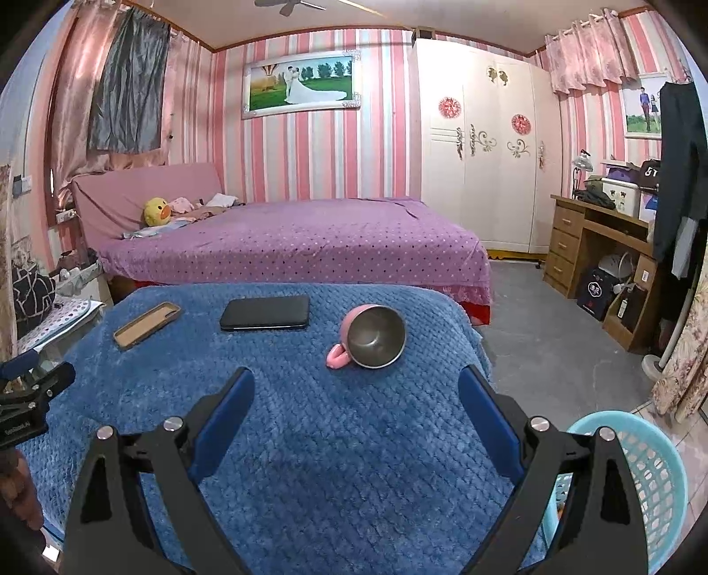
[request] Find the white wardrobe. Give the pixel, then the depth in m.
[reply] (482, 155), 2.04m
